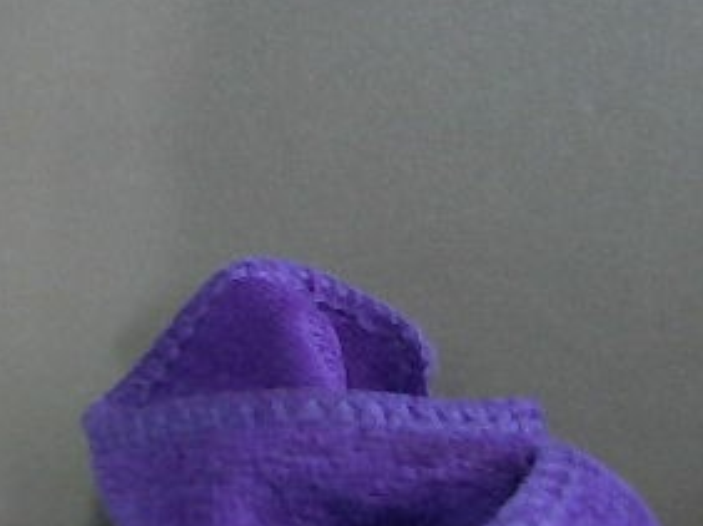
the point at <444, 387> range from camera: 190 millimeters.
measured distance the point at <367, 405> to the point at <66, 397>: 61 millimeters.
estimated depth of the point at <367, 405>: 157 millimeters.
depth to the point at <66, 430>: 191 millimeters.
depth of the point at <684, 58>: 192 millimeters.
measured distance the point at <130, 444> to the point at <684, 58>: 108 millimeters.
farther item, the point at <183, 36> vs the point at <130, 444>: The point at <183, 36>.
